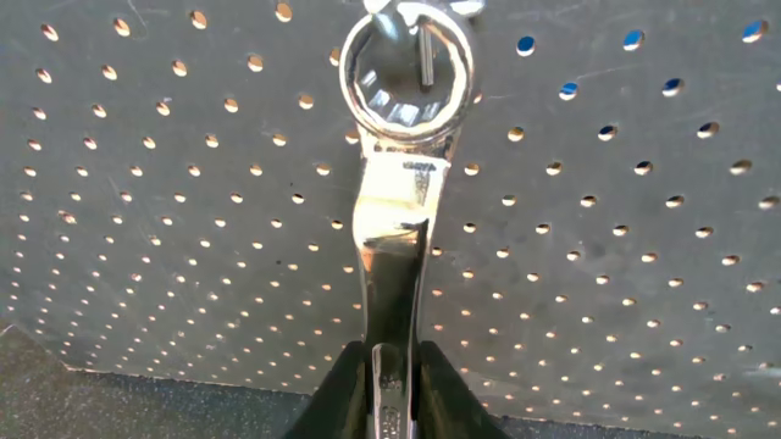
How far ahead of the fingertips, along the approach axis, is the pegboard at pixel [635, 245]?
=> 57mm
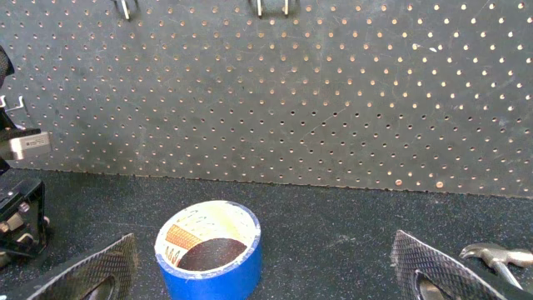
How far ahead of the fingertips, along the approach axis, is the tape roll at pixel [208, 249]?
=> 128mm
